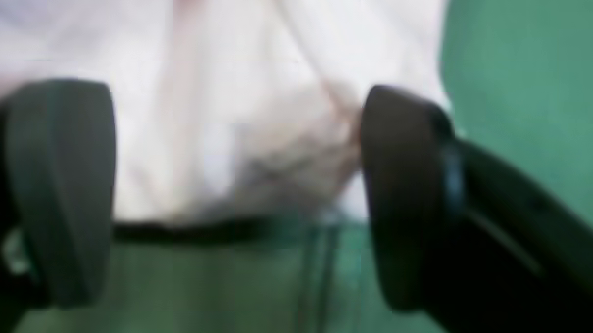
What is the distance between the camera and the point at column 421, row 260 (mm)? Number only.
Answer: 85
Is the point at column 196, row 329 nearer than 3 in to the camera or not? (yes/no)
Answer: no
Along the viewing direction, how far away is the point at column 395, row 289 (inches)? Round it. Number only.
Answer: 4
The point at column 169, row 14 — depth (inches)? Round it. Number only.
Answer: 7
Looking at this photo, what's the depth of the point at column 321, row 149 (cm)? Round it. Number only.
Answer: 15
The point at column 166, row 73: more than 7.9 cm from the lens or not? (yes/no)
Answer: yes
